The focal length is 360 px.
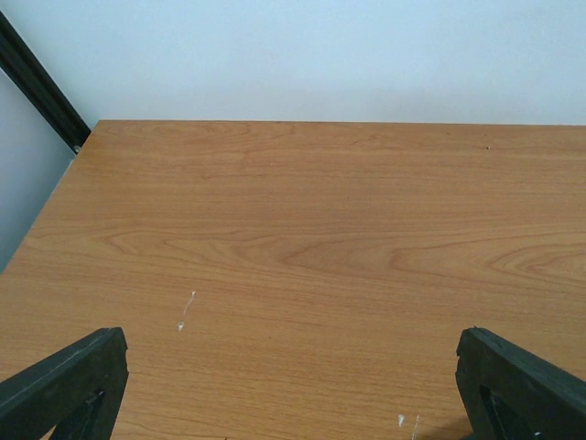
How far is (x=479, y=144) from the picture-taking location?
42.6cm

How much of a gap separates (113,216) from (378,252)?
0.993 ft

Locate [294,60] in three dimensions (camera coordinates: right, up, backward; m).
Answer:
(0.006, 0.186, -0.410)

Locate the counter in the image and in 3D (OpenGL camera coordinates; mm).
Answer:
(293,228), at (4, -7, -382)

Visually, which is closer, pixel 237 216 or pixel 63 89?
pixel 237 216

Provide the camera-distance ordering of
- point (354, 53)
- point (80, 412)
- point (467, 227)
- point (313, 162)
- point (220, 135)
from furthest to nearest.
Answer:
1. point (220, 135)
2. point (313, 162)
3. point (354, 53)
4. point (467, 227)
5. point (80, 412)

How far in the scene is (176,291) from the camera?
355 millimetres

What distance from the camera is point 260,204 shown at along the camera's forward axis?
40.5cm

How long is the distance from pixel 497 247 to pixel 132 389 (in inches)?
14.27

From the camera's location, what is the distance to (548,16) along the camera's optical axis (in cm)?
33.7

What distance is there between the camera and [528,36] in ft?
1.16

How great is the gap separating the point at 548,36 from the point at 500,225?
0.630ft

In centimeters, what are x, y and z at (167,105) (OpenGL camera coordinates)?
(-16.8, 16.0, -49.1)

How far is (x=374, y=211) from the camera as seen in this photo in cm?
38.6

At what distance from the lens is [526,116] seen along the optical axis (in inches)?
16.89

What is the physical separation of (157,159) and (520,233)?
428 millimetres

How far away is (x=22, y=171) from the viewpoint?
0.47 m

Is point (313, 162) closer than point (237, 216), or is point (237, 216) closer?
point (237, 216)
